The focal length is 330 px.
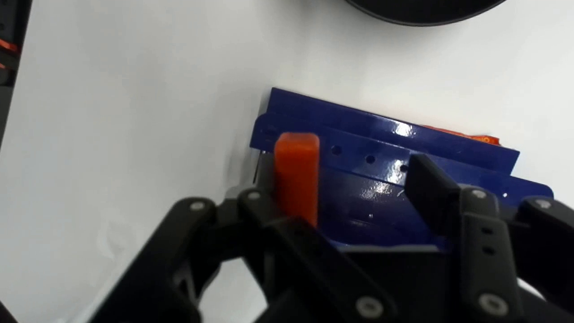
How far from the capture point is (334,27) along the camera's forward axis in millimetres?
288

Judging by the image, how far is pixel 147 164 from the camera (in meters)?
0.318

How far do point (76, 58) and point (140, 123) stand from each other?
0.079 m

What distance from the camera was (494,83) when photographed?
29.1 cm

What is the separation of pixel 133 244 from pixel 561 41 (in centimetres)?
43.3

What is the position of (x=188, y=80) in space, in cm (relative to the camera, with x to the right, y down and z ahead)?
(-9.3, -7.6, 30.4)

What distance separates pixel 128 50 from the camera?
30.1cm

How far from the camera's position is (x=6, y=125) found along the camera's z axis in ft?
1.011

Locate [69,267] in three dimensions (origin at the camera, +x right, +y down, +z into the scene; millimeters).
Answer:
(-217, 104, 326)

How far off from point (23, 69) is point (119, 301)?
330 mm

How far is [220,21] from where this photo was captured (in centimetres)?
29.7

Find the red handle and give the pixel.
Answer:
[296, 175]

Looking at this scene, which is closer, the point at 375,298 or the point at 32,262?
the point at 375,298

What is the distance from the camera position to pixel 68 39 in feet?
0.974

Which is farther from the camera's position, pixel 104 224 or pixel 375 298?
pixel 104 224

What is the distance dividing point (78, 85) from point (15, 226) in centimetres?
15.2

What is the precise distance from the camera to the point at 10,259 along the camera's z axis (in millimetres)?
325
